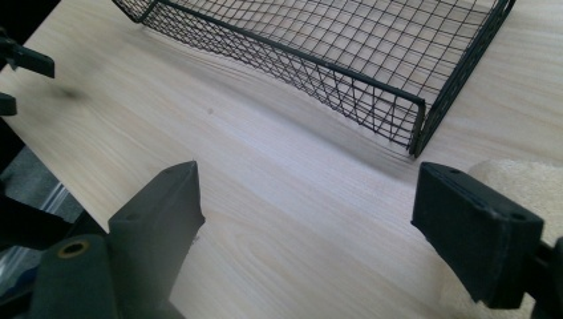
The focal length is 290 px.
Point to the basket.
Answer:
[371, 73]

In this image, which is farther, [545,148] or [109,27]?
[109,27]

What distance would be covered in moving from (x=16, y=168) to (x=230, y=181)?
1553 millimetres

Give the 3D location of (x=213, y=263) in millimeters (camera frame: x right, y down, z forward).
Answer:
(-54, 83, 228)

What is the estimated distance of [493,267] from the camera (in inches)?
2.59

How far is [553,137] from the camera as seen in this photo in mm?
186

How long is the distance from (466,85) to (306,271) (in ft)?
0.596

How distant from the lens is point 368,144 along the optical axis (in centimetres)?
22.2

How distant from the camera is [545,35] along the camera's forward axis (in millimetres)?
210

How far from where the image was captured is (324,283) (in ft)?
0.649

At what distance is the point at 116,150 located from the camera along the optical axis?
0.307m

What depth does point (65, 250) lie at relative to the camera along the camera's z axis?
61 mm

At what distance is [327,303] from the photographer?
0.634 feet

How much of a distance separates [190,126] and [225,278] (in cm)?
14.6

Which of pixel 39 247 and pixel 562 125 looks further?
pixel 39 247

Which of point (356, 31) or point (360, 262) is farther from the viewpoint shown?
point (356, 31)

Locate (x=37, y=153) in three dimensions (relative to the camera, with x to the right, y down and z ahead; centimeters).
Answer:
(-29.5, -0.7, 34.7)
